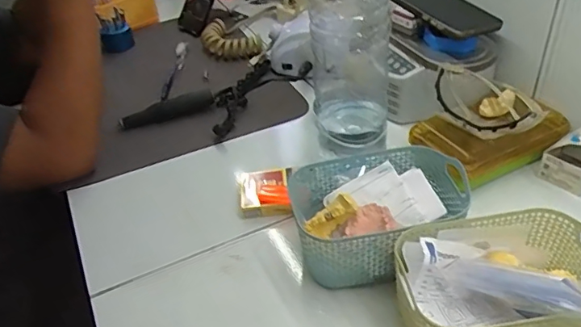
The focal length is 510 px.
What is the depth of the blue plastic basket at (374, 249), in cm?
52.9
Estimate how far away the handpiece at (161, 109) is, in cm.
78.1
